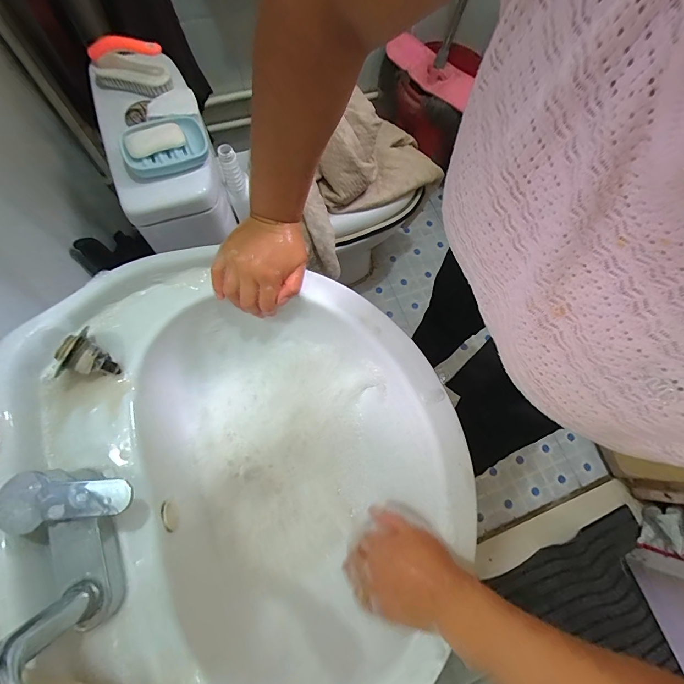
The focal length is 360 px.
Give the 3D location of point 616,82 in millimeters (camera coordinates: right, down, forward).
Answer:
(111, -105, 144)

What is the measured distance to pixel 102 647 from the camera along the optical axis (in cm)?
31.2

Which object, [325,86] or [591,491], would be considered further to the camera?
[591,491]

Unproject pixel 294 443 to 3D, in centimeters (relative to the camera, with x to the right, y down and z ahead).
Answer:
(-6.5, 14.0, 48.8)

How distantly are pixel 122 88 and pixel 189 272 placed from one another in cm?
41.9

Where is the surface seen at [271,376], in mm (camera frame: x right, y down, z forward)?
(-98, 49, 496)

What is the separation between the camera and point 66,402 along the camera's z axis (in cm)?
37.4

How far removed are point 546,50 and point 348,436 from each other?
42.2 centimetres

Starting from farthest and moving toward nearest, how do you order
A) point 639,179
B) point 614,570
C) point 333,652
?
1. point 614,570
2. point 333,652
3. point 639,179

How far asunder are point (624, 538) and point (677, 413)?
50.15 inches

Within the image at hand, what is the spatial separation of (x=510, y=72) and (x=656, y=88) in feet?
0.233

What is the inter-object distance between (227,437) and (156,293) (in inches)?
8.21

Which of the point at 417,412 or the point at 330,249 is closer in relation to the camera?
the point at 417,412

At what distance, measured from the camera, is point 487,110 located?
201mm

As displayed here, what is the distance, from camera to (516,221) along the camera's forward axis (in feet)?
0.654

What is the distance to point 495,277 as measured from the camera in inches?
9.11

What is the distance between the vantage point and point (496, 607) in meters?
0.277

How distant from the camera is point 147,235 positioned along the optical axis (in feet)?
2.001

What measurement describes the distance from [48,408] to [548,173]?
18.55 inches

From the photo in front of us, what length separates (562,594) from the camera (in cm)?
103.1

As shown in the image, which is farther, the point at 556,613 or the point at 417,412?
the point at 556,613

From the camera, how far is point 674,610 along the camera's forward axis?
0.924 m

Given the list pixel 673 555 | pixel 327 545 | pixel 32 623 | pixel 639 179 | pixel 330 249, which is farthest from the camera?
pixel 673 555
